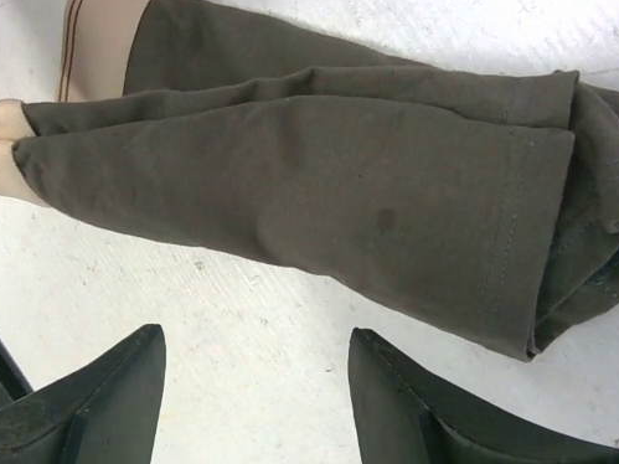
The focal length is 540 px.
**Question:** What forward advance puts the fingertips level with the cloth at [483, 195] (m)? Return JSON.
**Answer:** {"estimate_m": 0.039}

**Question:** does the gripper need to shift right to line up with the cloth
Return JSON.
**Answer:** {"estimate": true}

